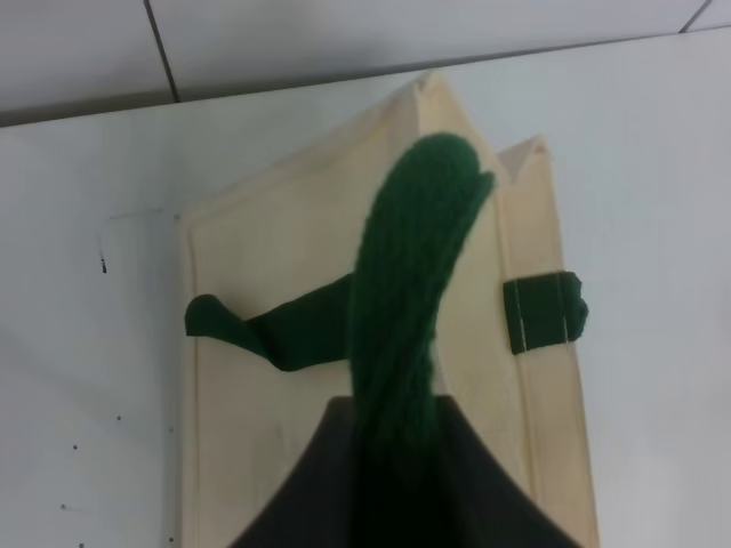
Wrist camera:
<question>Estimate the distance between the camera and pixel 658,489. Roughly is fine.</question>
<answer>0.49 m</answer>
<question>distance camera pixel 58,160
Roughly is fine.</question>
<answer>0.50 m</answer>
<question>I need to know if pixel 221,524 is closer than 0.6 m to the camera. Answer yes or no.</question>
<answer>yes</answer>
<question>Checking: how far is pixel 571,514 from my camera right now? Roughly is fine.</question>
<answer>0.48 m</answer>
